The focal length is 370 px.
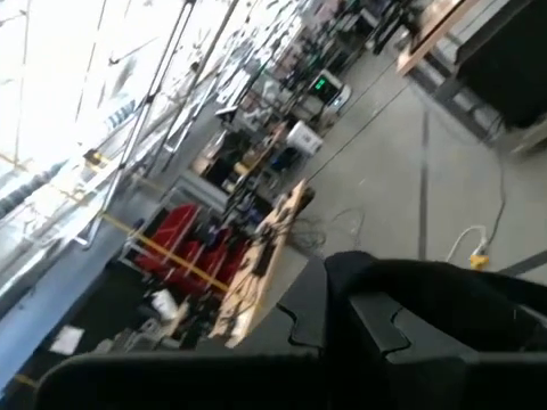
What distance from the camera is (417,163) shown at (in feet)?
9.88

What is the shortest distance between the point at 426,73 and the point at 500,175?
2.417ft

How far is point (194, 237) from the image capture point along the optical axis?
512.9 cm

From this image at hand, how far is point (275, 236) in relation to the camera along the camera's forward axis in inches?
100.24

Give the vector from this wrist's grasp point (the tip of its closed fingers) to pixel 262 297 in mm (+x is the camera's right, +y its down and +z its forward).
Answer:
(-73, 491, 1922)

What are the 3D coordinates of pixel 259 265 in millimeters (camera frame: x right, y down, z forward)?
(-90, 395, 2399)

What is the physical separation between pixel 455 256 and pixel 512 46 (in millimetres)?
1072

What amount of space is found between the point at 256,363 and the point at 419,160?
127.06 inches

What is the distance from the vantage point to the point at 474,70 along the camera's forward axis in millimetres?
1757

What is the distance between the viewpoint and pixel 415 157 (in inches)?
122.40

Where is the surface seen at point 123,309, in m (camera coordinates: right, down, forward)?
(-1.756, 1.225, 4.389)

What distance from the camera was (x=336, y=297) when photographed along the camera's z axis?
0.08 meters

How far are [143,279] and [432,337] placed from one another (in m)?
4.96

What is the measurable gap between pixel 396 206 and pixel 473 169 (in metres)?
0.70

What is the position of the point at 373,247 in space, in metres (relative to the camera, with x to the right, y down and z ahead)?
(0.771, 0.330, 2.813)

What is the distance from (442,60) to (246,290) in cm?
179.2

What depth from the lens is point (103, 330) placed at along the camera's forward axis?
165.23 inches

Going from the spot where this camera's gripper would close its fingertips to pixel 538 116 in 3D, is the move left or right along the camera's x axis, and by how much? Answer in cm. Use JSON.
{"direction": "right", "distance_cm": 134.9}

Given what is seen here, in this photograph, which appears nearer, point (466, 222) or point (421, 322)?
point (421, 322)

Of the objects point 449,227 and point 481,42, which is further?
point 449,227

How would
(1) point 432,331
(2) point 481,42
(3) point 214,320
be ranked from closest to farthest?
1. (1) point 432,331
2. (2) point 481,42
3. (3) point 214,320

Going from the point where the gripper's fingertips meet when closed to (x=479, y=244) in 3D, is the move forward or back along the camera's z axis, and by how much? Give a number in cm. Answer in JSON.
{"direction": "forward", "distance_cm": 175.4}

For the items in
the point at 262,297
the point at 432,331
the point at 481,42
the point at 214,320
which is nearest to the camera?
the point at 432,331

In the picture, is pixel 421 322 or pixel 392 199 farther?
pixel 392 199

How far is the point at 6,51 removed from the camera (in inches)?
112.56

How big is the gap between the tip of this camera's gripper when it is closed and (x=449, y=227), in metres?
2.31

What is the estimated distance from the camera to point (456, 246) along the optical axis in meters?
2.01
